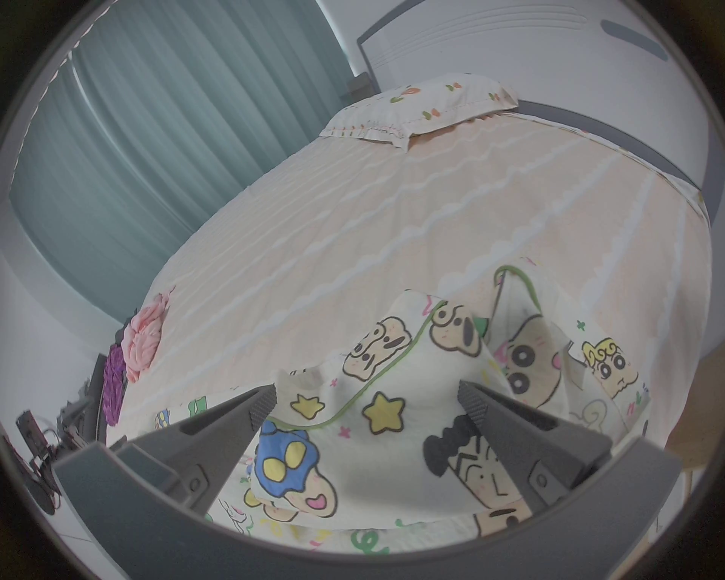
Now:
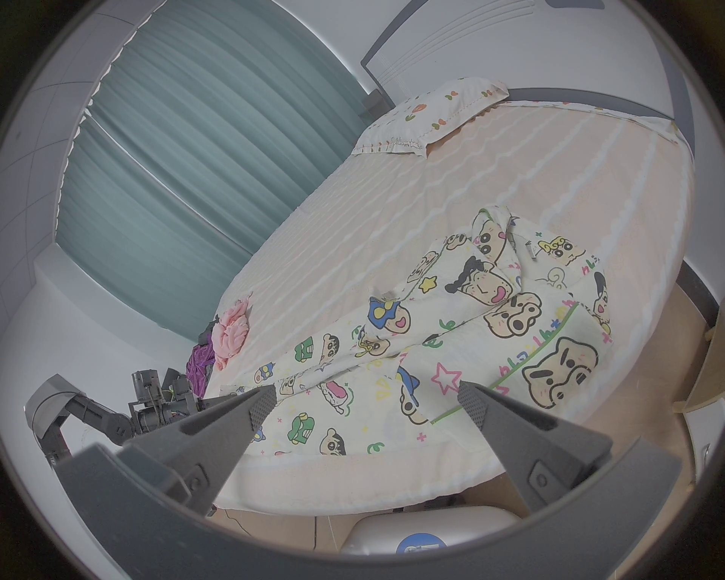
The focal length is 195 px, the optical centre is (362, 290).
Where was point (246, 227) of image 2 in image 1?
[190, 201]
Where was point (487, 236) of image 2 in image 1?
[528, 345]
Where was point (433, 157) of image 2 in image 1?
[416, 152]
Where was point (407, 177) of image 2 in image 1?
[376, 171]
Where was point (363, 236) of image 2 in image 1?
[297, 246]
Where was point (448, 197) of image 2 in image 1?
[433, 213]
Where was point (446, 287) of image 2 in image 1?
[418, 447]
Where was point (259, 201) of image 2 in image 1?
[209, 173]
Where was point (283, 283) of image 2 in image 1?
[200, 288]
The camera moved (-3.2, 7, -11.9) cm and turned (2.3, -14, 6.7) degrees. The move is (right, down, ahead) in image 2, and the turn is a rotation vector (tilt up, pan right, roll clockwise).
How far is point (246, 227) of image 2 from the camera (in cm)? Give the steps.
Match in image 1: (190, 201)
Lens distortion: too large to triangulate
Estimated depth ≈ 151.0 cm
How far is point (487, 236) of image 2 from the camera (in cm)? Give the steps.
Match in image 1: (528, 345)
Lens distortion: too large to triangulate
Estimated depth ≈ 16.6 cm
